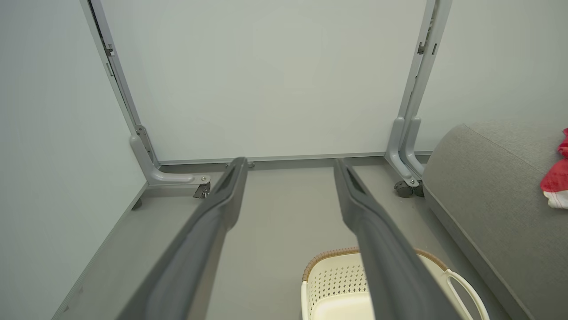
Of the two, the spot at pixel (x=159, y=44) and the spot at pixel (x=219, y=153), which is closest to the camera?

the spot at pixel (x=159, y=44)

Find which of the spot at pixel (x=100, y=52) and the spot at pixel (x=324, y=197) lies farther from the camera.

the spot at pixel (x=324, y=197)

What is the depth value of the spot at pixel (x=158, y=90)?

75.0 centimeters

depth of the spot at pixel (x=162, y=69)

71.3 centimeters

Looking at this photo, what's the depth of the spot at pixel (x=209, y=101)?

78.3 centimeters

